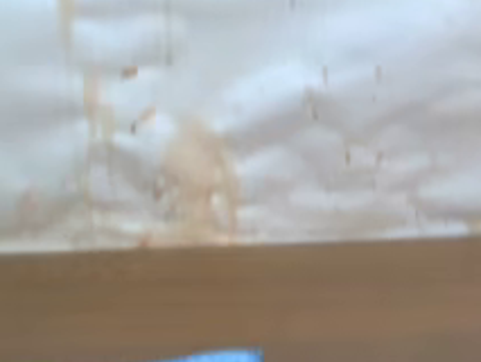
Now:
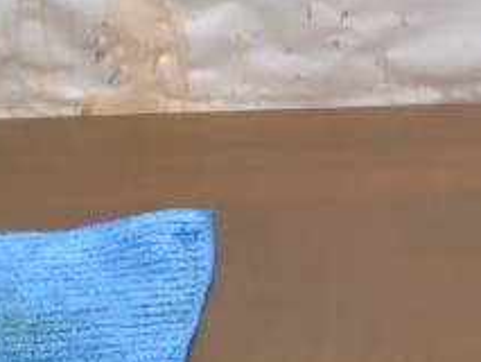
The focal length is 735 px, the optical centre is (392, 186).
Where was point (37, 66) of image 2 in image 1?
[102, 205]
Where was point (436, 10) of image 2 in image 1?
[464, 152]
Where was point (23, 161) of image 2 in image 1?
[88, 297]
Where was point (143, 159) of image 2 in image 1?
[196, 295]
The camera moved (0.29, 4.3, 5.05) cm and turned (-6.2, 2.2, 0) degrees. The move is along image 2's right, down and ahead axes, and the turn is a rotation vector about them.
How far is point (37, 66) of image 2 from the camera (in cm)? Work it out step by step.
Same point in image 1: (102, 205)
Lens distortion: small
Corrected for the turn = (102, 205) rotated by (6.2, -2.2, 0) degrees = (68, 125)
Parallax in y = 125 - 66 = 59 px
Pixels from centre = 125 - 186 = -61 px
Depth = (focal length · move down - pixels from centre · move ahead) / parallax = (735 · 4.3 - (-61) · 5.05) / 59 = (3160.5 - (-308.05)) / 59 = 3468.55 / 59 = 58.8 cm
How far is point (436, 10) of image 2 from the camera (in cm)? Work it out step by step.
Same point in image 1: (464, 152)
Lens distortion: small
Corrected for the turn = (464, 152) rotated by (6.2, -2.2, 0) degrees = (436, 72)
Parallax in y = 72 - 10 = 62 px
Pixels from centre = 72 - 186 = -114 px
Depth = (focal length · move down - pixels from centre · move ahead) / parallax = (735 · 4.3 - (-114) · 5.05) / 62 = (3160.5 - (-575.7)) / 62 = 3736.2 / 62 = 60.3 cm
